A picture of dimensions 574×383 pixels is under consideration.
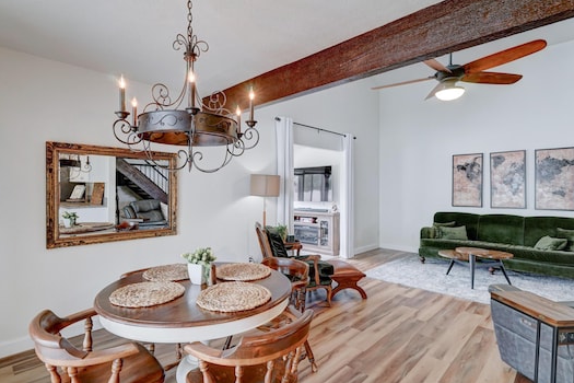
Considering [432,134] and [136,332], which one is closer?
[136,332]

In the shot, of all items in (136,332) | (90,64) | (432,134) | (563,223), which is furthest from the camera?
(432,134)

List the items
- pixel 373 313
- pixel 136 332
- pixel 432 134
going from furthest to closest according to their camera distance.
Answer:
pixel 432 134 → pixel 373 313 → pixel 136 332

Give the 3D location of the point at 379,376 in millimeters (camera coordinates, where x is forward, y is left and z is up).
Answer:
(2329, -714, -1427)

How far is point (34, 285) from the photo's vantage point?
8.58 ft

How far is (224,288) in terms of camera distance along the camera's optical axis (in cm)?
188

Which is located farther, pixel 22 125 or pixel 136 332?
pixel 22 125

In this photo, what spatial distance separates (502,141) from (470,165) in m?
0.68

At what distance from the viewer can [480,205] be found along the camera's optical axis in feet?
20.1

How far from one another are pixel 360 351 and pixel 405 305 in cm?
136

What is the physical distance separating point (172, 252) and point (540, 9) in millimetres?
3688

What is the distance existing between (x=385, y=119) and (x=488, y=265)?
12.7 feet

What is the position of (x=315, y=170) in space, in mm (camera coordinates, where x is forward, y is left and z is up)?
(7328, -692, 521)

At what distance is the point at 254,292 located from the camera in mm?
1801

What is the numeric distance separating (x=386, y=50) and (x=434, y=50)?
1.08 ft

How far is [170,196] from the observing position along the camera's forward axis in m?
3.48

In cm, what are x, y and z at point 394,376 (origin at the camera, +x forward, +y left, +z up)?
(233, -82, -143)

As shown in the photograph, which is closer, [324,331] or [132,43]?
[132,43]

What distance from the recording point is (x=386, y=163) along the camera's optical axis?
742 centimetres

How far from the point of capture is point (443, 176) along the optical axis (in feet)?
21.7

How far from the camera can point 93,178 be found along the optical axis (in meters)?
2.95

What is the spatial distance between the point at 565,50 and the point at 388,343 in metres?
5.95

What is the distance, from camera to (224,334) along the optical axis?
1.51 m
